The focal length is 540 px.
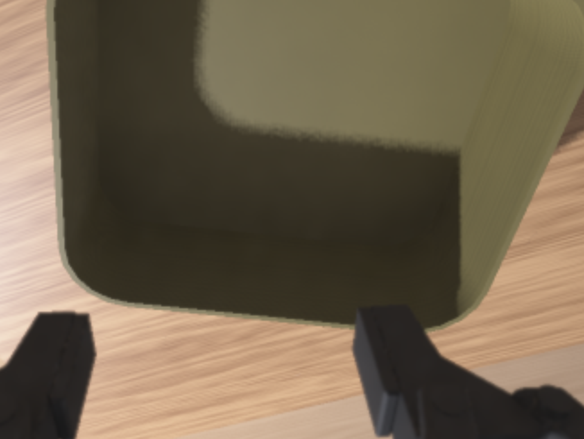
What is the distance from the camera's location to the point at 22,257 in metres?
0.320

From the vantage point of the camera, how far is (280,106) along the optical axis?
272mm

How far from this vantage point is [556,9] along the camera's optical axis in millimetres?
212

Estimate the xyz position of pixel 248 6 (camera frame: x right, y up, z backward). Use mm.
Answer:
(-20, 99, -241)

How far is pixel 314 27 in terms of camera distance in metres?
0.250

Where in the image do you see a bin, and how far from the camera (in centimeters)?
[300,115], 27.6 centimeters

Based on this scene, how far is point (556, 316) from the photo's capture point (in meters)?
0.378

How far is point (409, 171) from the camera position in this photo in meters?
0.301

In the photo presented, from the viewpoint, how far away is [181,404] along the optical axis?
40.9 cm

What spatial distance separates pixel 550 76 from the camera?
8.78 inches
